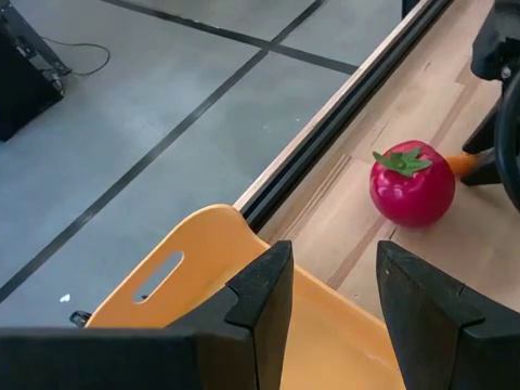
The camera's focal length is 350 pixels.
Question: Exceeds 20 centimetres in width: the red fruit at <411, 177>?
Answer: no

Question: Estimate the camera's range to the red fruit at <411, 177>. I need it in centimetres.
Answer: approximately 26 centimetres

